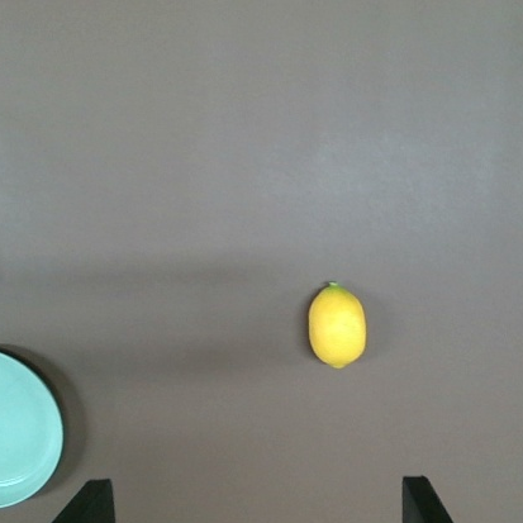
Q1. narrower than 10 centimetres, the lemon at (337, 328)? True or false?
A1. True.

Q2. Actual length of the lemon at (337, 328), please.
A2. About 9.0 centimetres.

